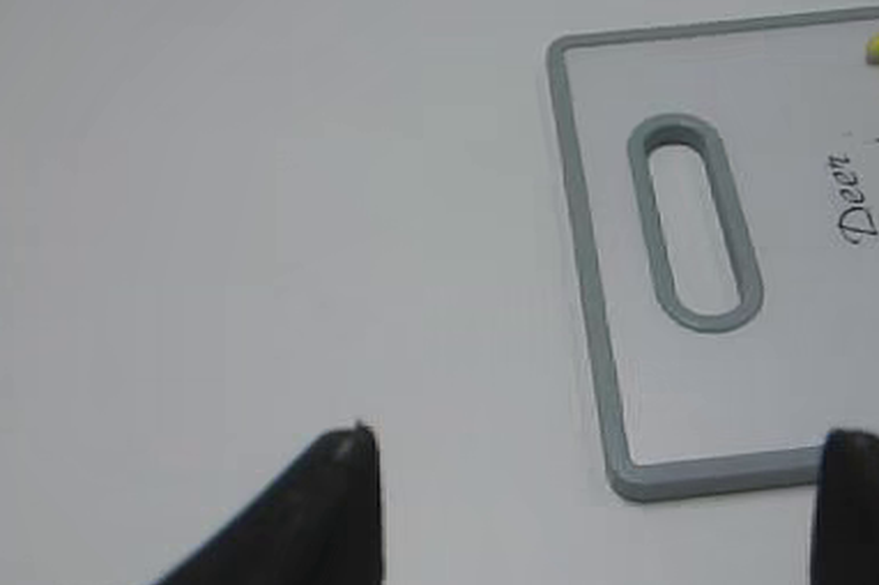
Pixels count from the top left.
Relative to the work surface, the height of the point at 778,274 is 0.0 cm.
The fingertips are 23.0 cm off the work surface.
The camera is 34.3 cm above the work surface.
